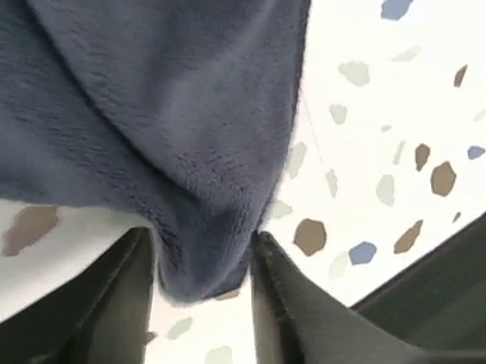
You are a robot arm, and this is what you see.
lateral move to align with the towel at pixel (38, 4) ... 36 mm to the left
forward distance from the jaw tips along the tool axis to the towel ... 30 mm
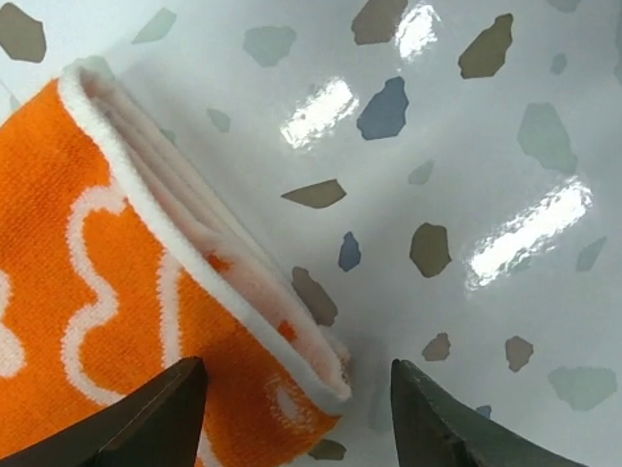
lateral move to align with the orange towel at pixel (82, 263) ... 63 mm to the left
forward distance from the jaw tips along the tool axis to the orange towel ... 25 mm
